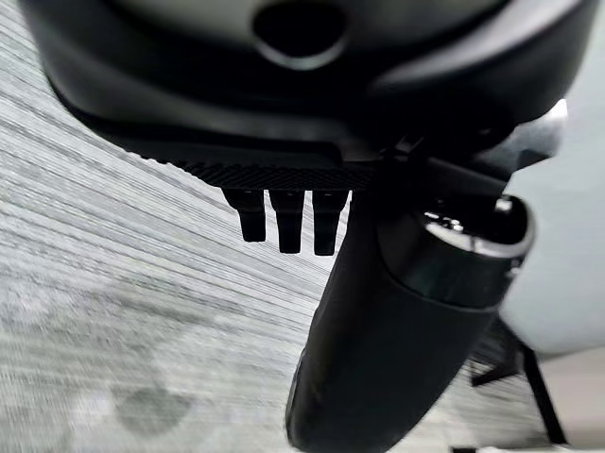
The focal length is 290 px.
Which of the spot at pixel column 308, row 347 or the spot at pixel column 83, row 128 is the shorter distance from the camera?
The spot at pixel column 308, row 347 is closest.
Camera-to-spot at pixel column 363, row 382 range? Answer in cm. A rough figure will do.
It's 7 centimetres away.
Determine whether the spot at pixel column 349, row 255 is positioned at a distance of less than 8.9 centimetres from the camera. (yes/no)
Yes
Estimate the real-world distance between the spot at pixel column 268, row 171 and the spot at pixel column 363, row 382. Answer in cm. A rough figure will do.
About 6 centimetres apart.
I want to know how far the spot at pixel column 308, row 347 is from the spot at pixel column 83, row 128. Answer in cm. A rough figure will do.
It's about 34 centimetres.
Please report the distance between the lens and the spot at pixel column 268, row 171. Answer in cm. A rough figure will do.
About 7 centimetres from the camera.
How far are the spot at pixel column 364, row 161 and the spot at pixel column 349, row 255 from each other? Answer in cm. A rough figure will do.
2 centimetres
